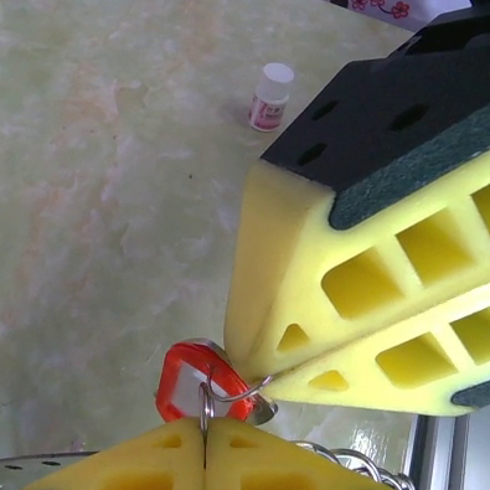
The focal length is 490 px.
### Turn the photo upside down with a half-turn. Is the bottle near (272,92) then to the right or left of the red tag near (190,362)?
left

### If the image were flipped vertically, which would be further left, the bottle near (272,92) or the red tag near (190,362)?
the red tag

